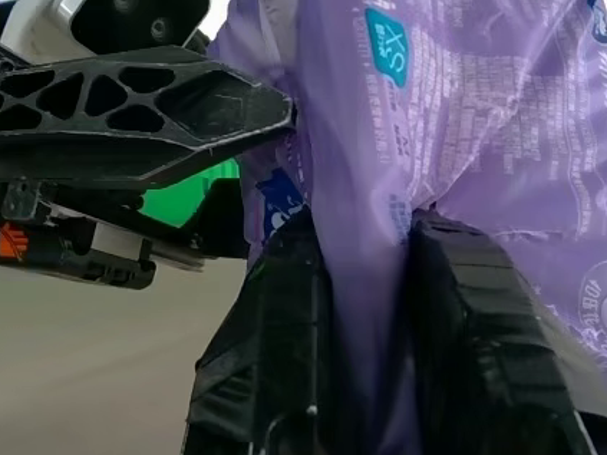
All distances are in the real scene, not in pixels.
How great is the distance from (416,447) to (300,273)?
26mm

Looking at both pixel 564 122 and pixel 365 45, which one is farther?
pixel 564 122

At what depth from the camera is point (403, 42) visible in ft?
0.313

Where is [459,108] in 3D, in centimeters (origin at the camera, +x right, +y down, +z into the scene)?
(3.0, -2.3, 10.9)

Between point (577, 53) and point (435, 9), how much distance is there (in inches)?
1.81

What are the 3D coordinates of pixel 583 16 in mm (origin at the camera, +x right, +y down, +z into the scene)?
(69, -52, 135)

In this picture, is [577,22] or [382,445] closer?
[382,445]

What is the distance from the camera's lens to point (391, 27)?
94 millimetres

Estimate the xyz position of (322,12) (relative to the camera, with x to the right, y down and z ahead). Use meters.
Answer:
(0.003, -0.035, 0.091)

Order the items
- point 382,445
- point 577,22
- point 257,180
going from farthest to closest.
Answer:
1. point 577,22
2. point 257,180
3. point 382,445

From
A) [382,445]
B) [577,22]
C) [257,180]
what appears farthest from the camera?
[577,22]

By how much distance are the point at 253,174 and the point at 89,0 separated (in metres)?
0.093

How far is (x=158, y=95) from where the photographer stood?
0.104 meters

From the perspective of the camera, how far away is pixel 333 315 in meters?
0.076

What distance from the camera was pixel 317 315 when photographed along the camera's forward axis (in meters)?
0.066

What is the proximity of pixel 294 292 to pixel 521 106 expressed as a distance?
0.077 meters

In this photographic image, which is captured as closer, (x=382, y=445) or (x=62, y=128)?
(x=382, y=445)

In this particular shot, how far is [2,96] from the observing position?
0.120m

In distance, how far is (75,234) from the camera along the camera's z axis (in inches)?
6.17

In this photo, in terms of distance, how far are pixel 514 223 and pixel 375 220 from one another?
0.047 meters

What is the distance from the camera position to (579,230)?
117 mm

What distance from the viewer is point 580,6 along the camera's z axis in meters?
0.136
